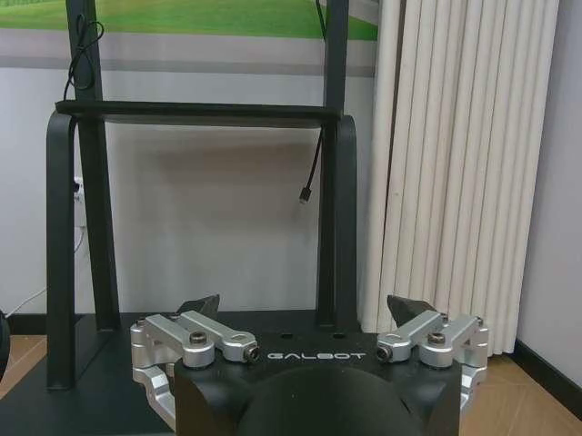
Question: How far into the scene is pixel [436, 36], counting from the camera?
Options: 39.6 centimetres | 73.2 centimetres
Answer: 73.2 centimetres

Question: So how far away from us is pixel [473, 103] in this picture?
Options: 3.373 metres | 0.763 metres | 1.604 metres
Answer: 0.763 metres

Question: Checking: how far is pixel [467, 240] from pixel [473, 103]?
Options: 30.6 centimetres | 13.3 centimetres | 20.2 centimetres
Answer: 30.6 centimetres

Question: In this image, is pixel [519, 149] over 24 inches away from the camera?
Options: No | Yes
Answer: Yes

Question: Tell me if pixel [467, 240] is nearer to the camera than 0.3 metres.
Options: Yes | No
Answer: No

